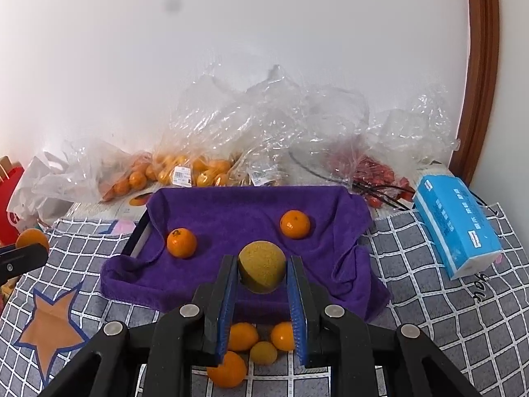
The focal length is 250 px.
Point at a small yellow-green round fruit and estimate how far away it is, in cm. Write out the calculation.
Position in the image: (262, 267)
Edges: (262, 240), (262, 293)
Size in the image = 293 - 240 = 53 px
Actual size: about 2.5 cm
Distance = focal length * actual size / size in the image = 250 * 2.5 / 53 = 11.8 cm
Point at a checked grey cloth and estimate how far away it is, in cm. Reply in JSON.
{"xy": [440, 309], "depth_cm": 22.7}
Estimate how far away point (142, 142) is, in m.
0.551
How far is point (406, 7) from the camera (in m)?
0.320
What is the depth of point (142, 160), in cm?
52.2
